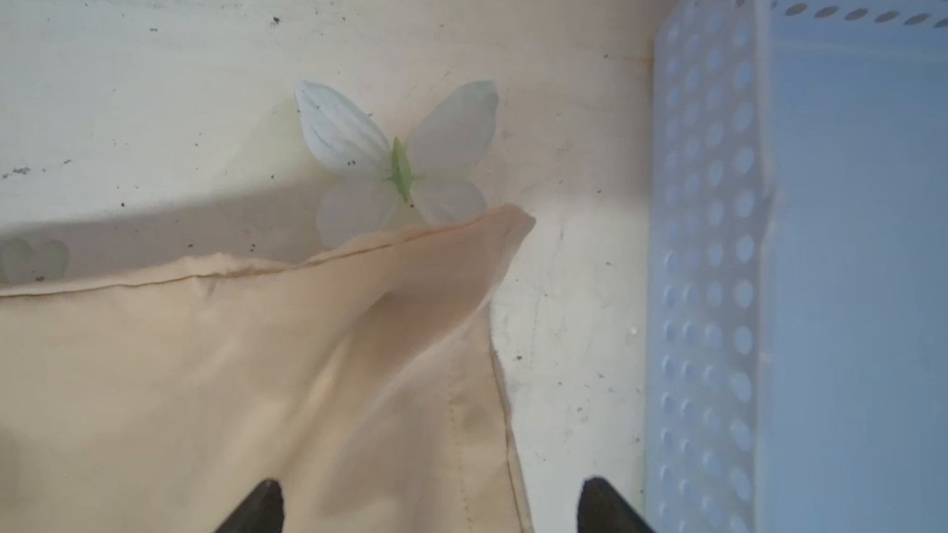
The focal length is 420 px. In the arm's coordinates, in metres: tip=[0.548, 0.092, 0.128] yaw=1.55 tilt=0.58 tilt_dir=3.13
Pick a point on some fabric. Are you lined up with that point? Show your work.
Fabric: pixel (63, 421)
Where the gripper would land: (429, 399)
Gap right in the picture ≈ -0.168 m
Gap up in the picture ≈ -0.006 m
Picture right, in the arm's axes = (cos(yaw), sin(yaw)) = (cos(1.55), sin(1.55)) = (0.021, 1.000)
Picture up, in the arm's axes = (-sin(yaw), cos(yaw)) = (-1.000, 0.021)
Move = gap right × picture right + gap up × picture up = -0.168 × (0.021, 1.000) + (-0.006) × (-1.000, 0.021) = (0.002, -0.168) m
New position = tip + move = (0.548, 0.092) + (0.002, -0.168) = (0.550, -0.076) m
Length of the move = √(0.002² + (-0.168)²) = 0.168 m
Lined up (within 0.02 m)? 0.168 ≥ 0.02, so no
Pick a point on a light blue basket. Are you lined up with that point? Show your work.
Light blue basket: pixel (848, 392)
Where the gripper would land: (429, 399)
Gap right in the picture ≈ 0.207 m
Gap up in the picture ≈ 0.001 m
Picture right, in the arm's axes = (cos(yaw), sin(yaw)) = (cos(1.55), sin(1.55)) = (0.021, 1.000)
Picture up, in the arm's axes = (-sin(yaw), cos(yaw)) = (-1.000, 0.021)
Move = gap right × picture right + gap up × picture up = 0.207 × (0.021, 1.000) + 0.001 × (-1.000, 0.021) = (0.003, 0.207) m
New position = tip + move = (0.548, 0.092) + (0.003, 0.207) = (0.551, 0.299) m
Length of the move = √(0.003² + 0.207²) = 0.207 m
Lined up (within 0.02 m)? 0.207 ≥ 0.02, so no
